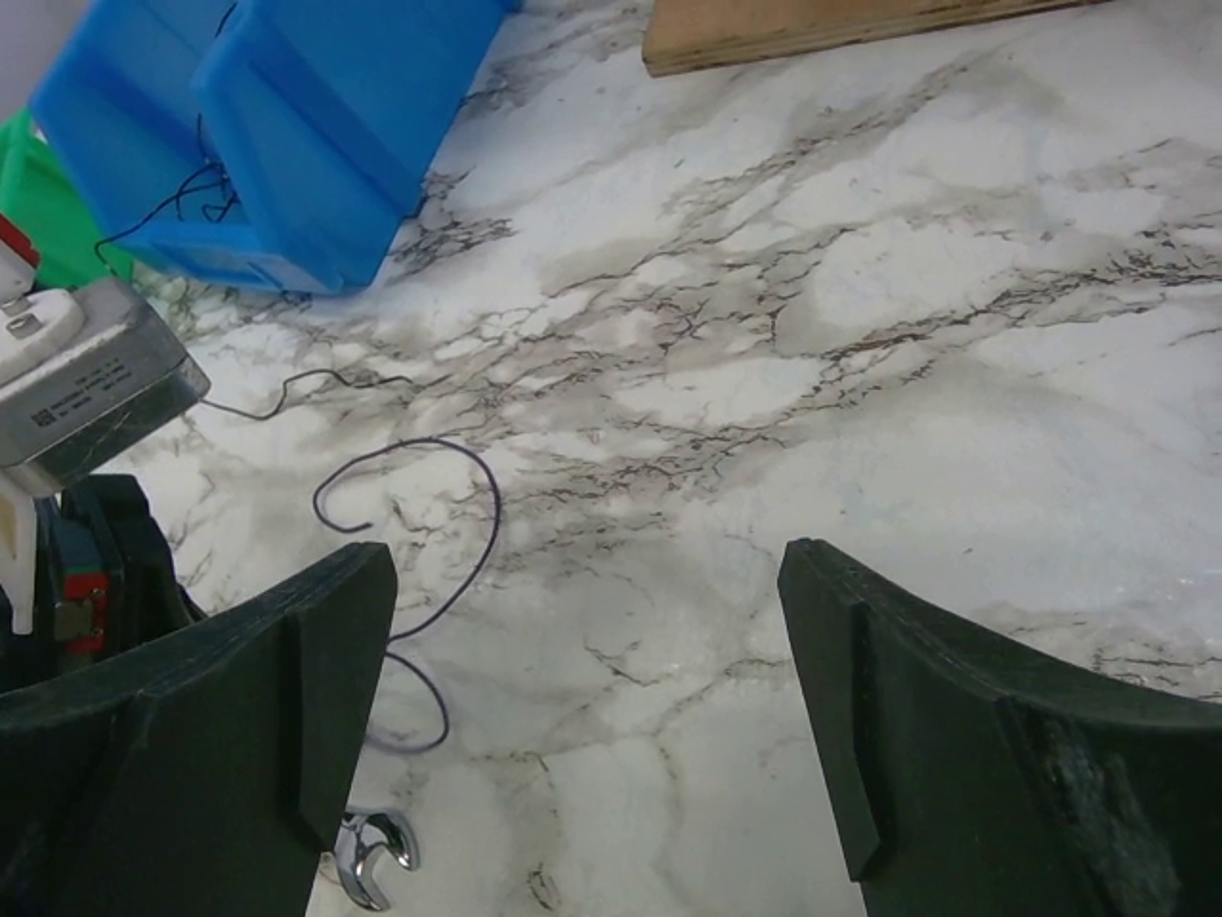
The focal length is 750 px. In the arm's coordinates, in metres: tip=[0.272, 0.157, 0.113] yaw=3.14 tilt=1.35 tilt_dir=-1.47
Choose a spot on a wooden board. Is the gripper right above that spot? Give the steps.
Wooden board: at (694, 33)
Where the gripper would land: (733, 656)
Offset right in the image ~ 0.013 m, after correcting for the viewing angle (in raw pixels, the point is left of the landing spot)
Offset up in the image ~ 0.261 m
Image right, in the arm's axes = (cos(yaw), sin(yaw)) = (cos(3.14), sin(3.14)) = (-1.000, 0.002)
Image up, in the arm's axes = (-sin(yaw), cos(yaw)) = (-0.002, -1.000)
Move = offset right * image right + offset up * image up = 0.013 * (-1.000, 0.002) + 0.261 * (-0.002, -1.000) = (-0.014, -0.261) m
New position = tip + move = (0.272, 0.157) + (-0.014, -0.261) = (0.258, -0.104) m
Distance to move = sqrt((-0.014)**2 + (-0.261)**2) = 0.261 m
Lined up (within 0.02 m)? 0.261 >= 0.02, so no
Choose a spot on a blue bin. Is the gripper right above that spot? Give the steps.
Blue bin: at (325, 104)
Where the gripper would land: (733, 656)
Offset right in the image ~ -0.137 m
Offset up in the image ~ 0.233 m
Image right, in the arm's axes = (cos(yaw), sin(yaw)) = (cos(3.14), sin(3.14)) = (-1.000, 0.002)
Image up, in the arm's axes = (-sin(yaw), cos(yaw)) = (-0.002, -1.000)
Move = offset right * image right + offset up * image up = -0.137 * (-1.000, 0.002) + 0.233 * (-0.002, -1.000) = (0.137, -0.233) m
New position = tip + move = (0.272, 0.157) + (0.137, -0.233) = (0.409, -0.076) m
Distance to move = sqrt(0.137**2 + (-0.233)**2) = 0.270 m
Lined up (within 0.02 m)? 0.270 >= 0.02, so no
